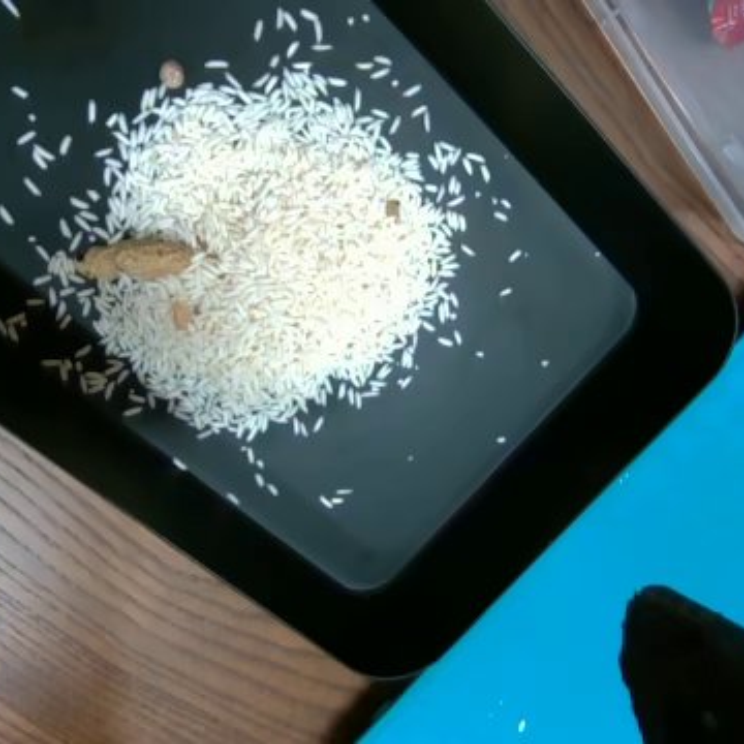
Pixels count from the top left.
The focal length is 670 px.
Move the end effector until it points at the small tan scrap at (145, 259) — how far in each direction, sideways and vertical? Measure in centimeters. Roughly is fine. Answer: Move the gripper 5 centimeters left and 1 centimeter up.
